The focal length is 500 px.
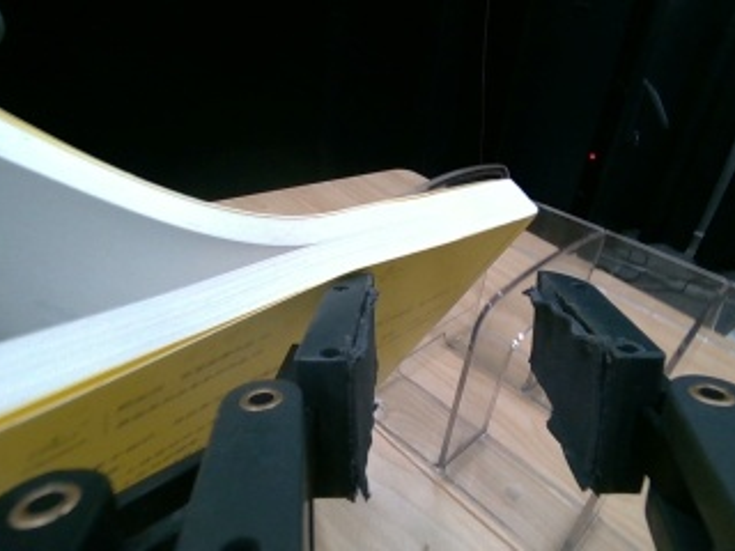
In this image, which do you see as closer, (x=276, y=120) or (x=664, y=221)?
(x=276, y=120)

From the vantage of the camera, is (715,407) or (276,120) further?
(276,120)

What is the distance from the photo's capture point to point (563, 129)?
1595mm

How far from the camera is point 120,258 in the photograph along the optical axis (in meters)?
0.152

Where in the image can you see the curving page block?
(212, 285)

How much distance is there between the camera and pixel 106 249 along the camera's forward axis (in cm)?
15.2

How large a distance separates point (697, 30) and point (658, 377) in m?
1.963

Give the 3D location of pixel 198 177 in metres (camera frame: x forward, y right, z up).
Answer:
(1.337, -0.432, 0.253)

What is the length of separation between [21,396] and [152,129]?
1241mm

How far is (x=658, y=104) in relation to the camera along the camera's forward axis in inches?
61.52

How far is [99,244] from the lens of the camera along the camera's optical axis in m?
0.152

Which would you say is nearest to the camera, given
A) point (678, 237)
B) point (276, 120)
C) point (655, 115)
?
point (276, 120)

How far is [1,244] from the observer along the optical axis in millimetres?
150

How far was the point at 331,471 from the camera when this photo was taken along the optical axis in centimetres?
7.6

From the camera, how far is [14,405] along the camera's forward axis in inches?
3.87

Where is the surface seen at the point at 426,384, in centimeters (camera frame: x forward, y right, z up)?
(35.9, 4.3, -7.9)

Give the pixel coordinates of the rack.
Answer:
[524,334]

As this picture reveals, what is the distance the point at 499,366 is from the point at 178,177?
1200 mm

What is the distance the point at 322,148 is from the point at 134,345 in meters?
1.458
